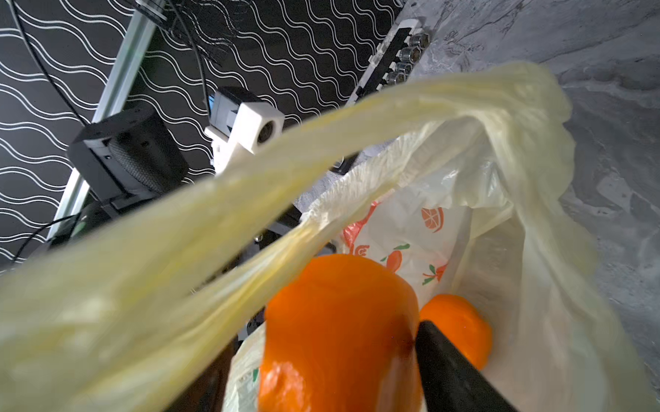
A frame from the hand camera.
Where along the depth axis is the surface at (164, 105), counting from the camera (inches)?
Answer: About 18.7in.
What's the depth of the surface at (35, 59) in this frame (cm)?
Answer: About 36.0cm.
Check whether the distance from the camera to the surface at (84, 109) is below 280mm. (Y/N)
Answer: N.
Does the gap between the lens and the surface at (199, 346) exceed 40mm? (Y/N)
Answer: Y.
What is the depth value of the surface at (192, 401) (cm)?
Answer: About 6.9cm.
